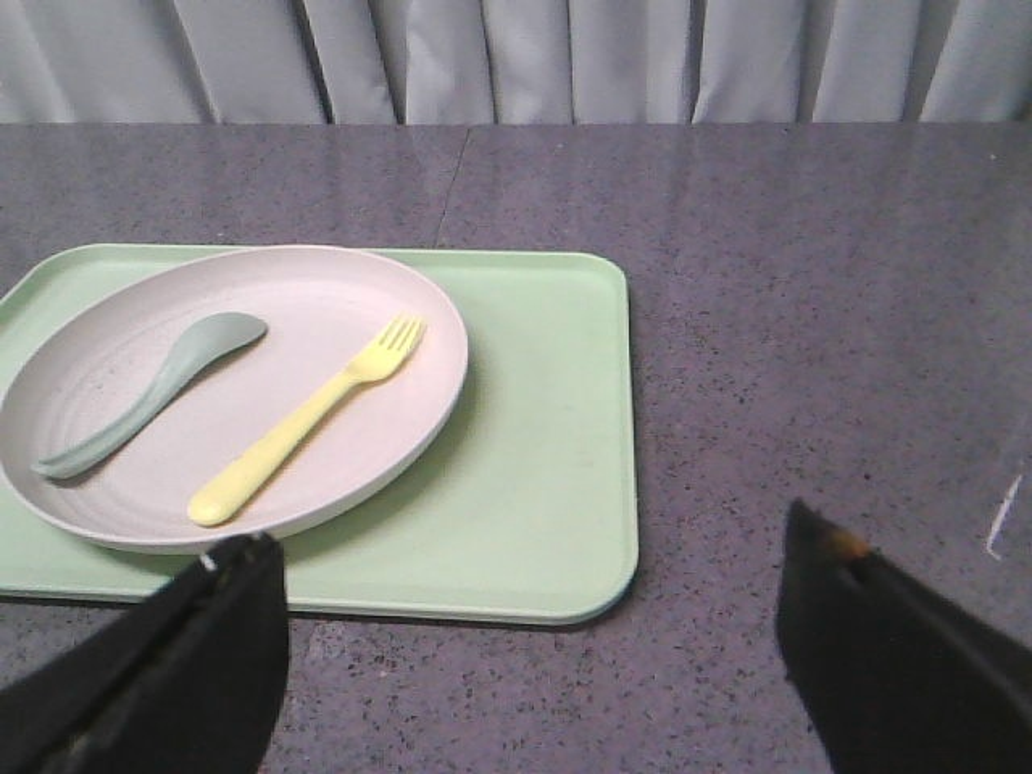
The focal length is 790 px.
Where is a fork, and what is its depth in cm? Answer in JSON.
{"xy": [223, 495], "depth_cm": 35.9}
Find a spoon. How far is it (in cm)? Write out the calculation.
Pixel: (213, 337)
Edges: (42, 475), (246, 314)
Size in the image = sqrt((246 - 42)**2 + (475 - 314)**2) = 260 px
Physical size ~ 13.6 cm
Depth = focal length * physical size / size in the image = 790 * 13.6 / 260 = 41.3 cm
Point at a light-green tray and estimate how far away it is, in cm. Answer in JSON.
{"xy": [510, 524], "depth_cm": 35.0}
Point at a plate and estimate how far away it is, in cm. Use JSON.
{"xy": [324, 299], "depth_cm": 47.8}
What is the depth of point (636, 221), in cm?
56.2
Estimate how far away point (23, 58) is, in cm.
71.4
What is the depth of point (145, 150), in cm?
68.6
